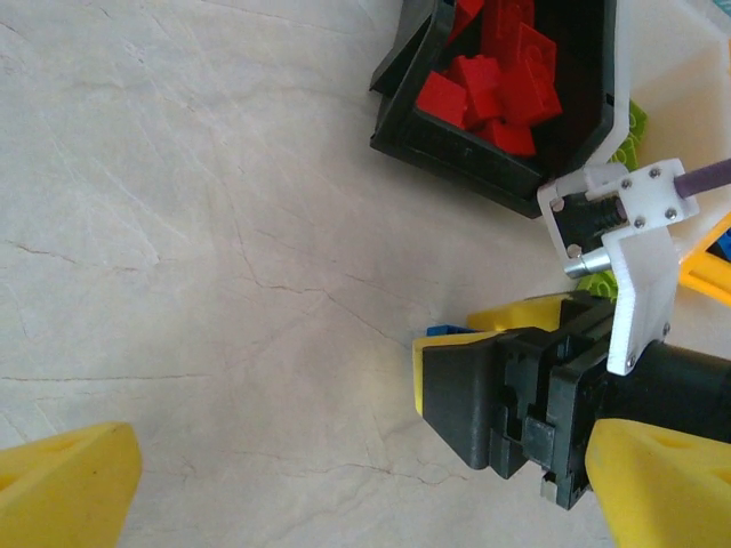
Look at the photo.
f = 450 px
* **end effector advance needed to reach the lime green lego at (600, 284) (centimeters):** 21.6
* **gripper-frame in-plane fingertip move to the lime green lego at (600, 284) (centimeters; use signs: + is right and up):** [17.3, -7.4]
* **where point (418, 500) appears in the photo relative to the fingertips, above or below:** below
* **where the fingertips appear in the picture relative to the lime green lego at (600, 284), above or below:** below
